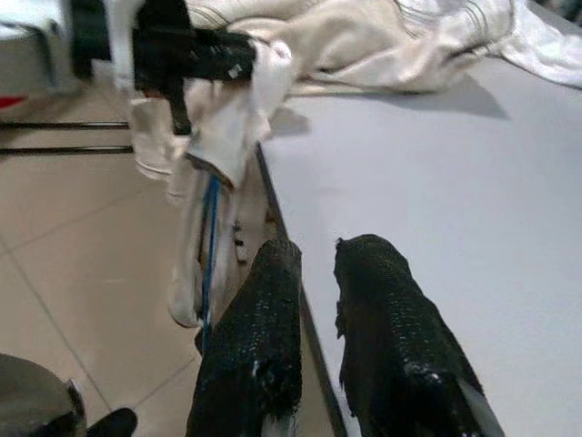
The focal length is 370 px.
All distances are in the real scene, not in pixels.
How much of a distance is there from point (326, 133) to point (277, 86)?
63mm

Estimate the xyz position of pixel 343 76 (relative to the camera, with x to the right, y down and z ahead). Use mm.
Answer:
(53, -128, 347)

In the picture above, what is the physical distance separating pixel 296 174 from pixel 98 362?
798 mm

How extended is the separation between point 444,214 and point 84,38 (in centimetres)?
25.4

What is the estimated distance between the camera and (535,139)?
0.38 m

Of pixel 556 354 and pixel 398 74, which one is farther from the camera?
pixel 398 74

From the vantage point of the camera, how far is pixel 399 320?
2.47 inches

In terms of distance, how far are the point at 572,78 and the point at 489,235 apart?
390mm

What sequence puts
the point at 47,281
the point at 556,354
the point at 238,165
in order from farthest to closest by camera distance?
the point at 47,281 → the point at 238,165 → the point at 556,354

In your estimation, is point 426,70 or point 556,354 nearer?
point 556,354

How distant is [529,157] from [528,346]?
0.22m

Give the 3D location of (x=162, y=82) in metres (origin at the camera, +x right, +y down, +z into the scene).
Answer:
(-0.083, -0.086, 0.243)

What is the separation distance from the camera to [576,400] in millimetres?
191

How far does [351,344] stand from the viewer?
7.6 cm

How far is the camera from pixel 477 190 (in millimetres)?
302

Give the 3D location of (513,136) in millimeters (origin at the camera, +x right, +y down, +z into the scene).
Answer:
(234, -79, 378)

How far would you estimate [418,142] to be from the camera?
13.33 inches

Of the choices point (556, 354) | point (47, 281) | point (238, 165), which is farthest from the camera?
point (47, 281)

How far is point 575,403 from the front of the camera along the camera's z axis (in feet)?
0.62

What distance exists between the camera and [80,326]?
2.906 feet

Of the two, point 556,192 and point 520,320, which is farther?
point 556,192

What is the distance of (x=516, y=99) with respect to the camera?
0.44 meters

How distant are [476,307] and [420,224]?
0.07 metres
